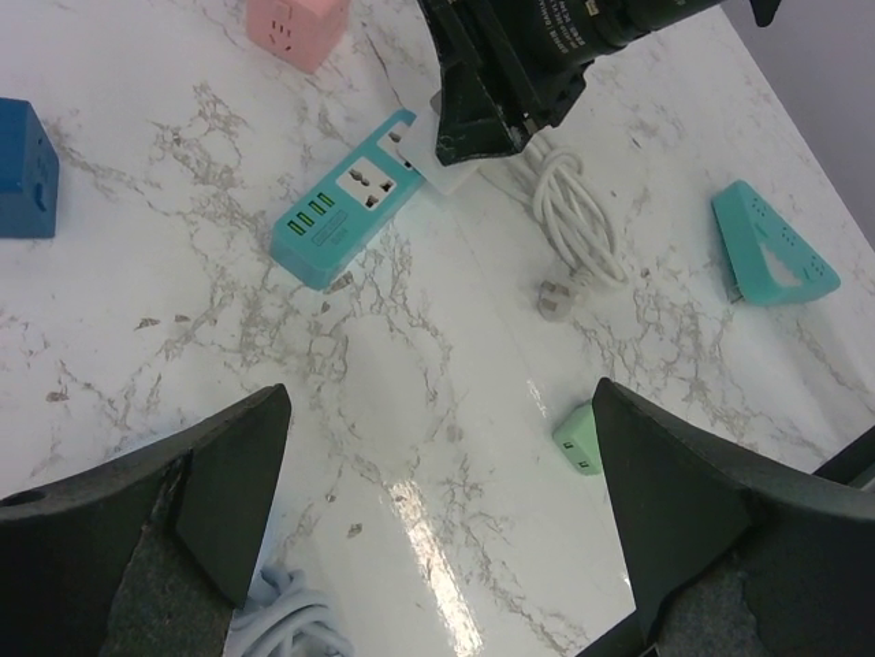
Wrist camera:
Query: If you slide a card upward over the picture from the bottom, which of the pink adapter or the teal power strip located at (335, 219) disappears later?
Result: the pink adapter
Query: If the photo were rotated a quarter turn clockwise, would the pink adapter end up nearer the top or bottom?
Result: top
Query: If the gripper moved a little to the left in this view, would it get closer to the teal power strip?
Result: yes
